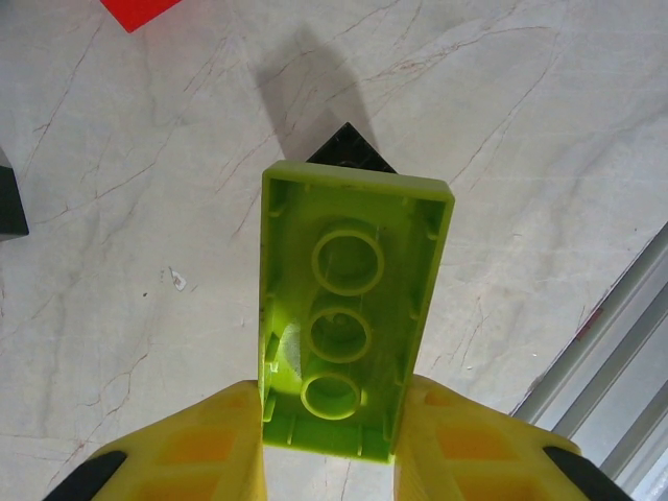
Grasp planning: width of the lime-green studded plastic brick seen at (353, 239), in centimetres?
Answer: 3.1 centimetres
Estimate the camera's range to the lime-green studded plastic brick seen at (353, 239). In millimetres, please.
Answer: 76 millimetres
